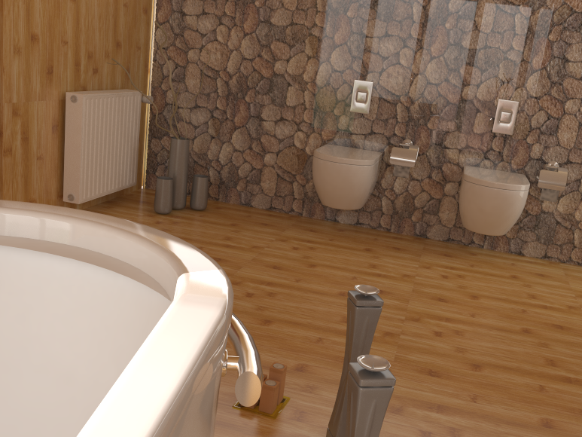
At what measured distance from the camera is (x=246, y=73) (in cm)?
437

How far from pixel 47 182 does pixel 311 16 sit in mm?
1877

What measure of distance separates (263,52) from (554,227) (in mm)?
2127

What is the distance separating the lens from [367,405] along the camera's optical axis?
1325mm

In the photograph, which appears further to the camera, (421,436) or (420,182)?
(420,182)

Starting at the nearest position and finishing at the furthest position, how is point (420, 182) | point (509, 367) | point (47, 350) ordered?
point (47, 350) → point (509, 367) → point (420, 182)

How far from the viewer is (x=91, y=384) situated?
1.31 meters

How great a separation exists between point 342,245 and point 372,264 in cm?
35

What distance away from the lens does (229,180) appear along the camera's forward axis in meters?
4.55

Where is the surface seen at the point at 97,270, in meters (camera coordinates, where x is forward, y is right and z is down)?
(1.30, -0.38, 0.10)

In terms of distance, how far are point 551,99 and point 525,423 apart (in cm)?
239

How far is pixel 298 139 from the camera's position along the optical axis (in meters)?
4.37

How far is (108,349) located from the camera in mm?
1293

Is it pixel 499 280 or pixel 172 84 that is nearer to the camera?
pixel 499 280

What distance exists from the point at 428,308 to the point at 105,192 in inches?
80.5

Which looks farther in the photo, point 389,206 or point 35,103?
point 389,206

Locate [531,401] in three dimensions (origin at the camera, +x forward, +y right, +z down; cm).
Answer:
(228, 83, 63)

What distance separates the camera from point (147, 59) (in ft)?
14.7

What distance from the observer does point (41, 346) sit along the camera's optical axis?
1.35 m

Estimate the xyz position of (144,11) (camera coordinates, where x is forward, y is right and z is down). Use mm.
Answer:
(4355, -938, -1327)

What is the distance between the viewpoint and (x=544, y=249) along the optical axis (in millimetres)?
4123

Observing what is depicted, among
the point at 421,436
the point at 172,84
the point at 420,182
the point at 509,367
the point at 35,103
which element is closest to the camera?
the point at 421,436

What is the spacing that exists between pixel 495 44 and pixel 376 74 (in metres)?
0.72
